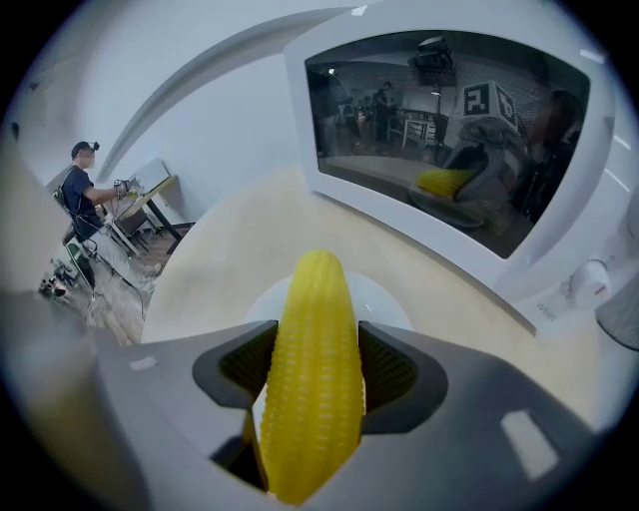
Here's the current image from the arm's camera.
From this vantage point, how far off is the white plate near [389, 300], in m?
0.132 metres.

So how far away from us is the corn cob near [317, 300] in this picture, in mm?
102 millimetres.

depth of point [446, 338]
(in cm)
10.8 centimetres.

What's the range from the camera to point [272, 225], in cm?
24.7 centimetres.

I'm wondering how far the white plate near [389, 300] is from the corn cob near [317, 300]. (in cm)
7.7 centimetres.

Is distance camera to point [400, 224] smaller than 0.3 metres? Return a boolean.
True

